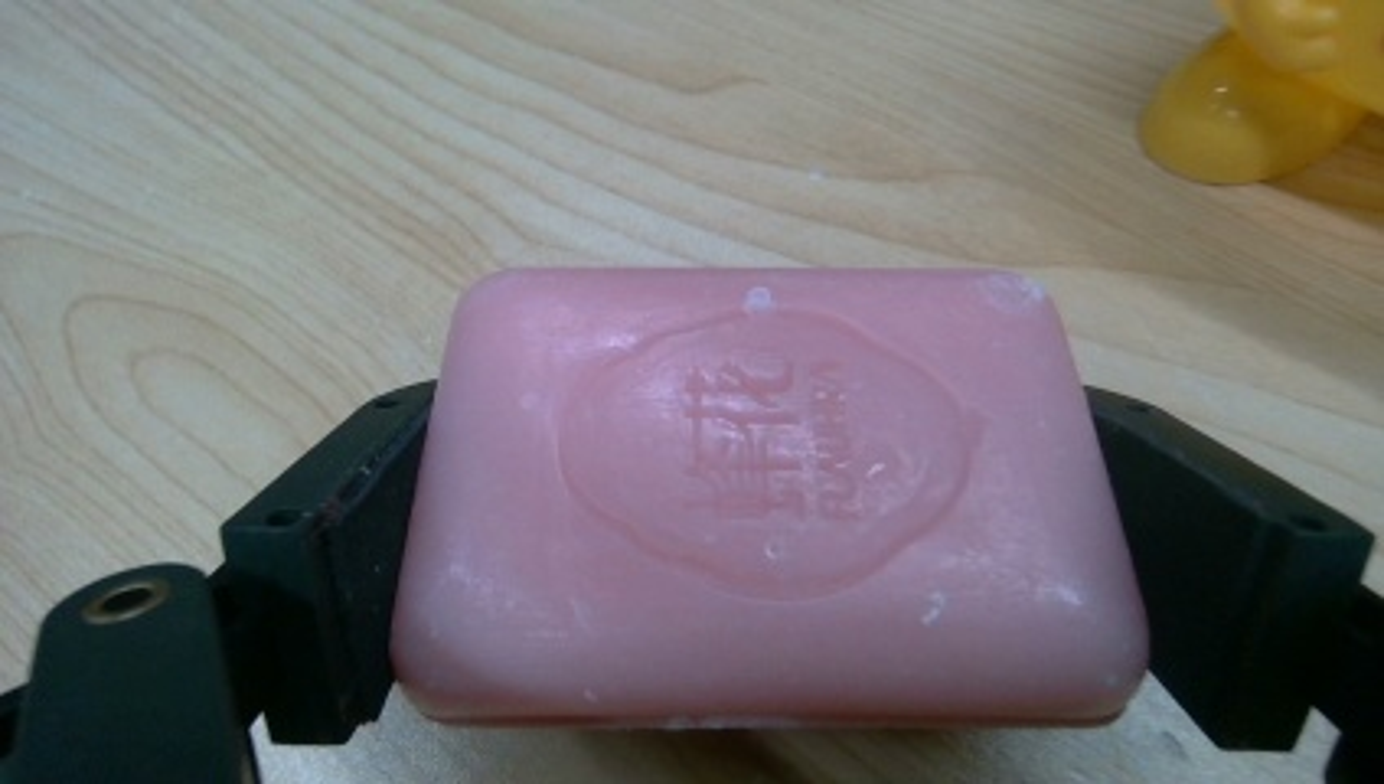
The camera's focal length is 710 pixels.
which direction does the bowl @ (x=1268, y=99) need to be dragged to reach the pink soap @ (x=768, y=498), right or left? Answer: left
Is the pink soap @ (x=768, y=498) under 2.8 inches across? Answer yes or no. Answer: yes
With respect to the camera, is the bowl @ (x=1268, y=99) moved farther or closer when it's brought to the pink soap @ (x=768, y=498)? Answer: closer
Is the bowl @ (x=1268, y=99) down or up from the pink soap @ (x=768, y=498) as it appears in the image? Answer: up
